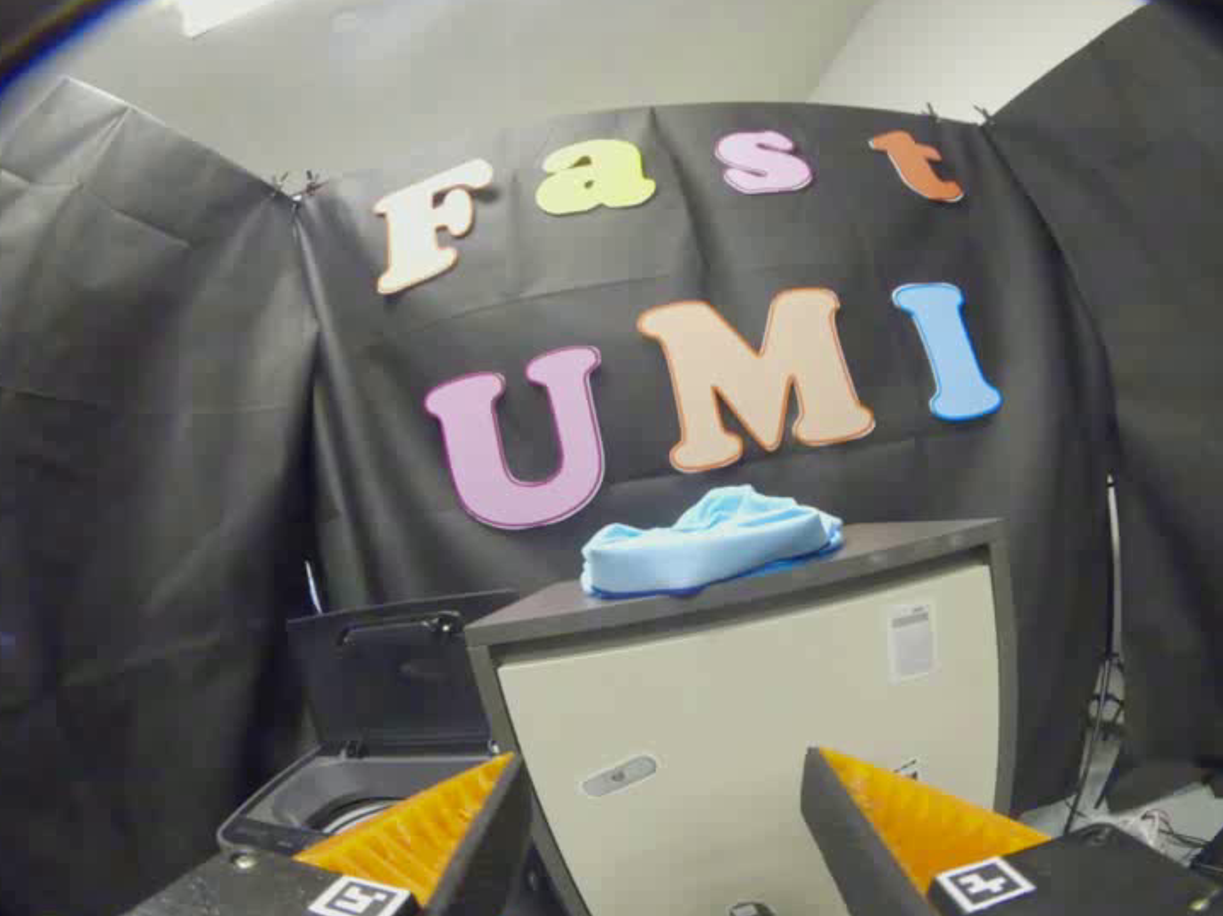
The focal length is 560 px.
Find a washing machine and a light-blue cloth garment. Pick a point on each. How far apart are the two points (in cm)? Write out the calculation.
Washing machine: pixel (378, 676), depth ≈ 63.9 cm
Light-blue cloth garment: pixel (750, 532), depth ≈ 34.3 cm
Offset in the image plane ≈ 48.4 cm
Depth offset = 63.9 - 34.3 = 29.6 cm
Distance = sqrt(offset in the image plane^2 + depth offset^2) = sqrt(48.4^2 + 29.6^2) = 56.7 cm
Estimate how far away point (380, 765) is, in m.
0.58
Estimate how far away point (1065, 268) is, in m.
0.86
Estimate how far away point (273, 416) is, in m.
0.69
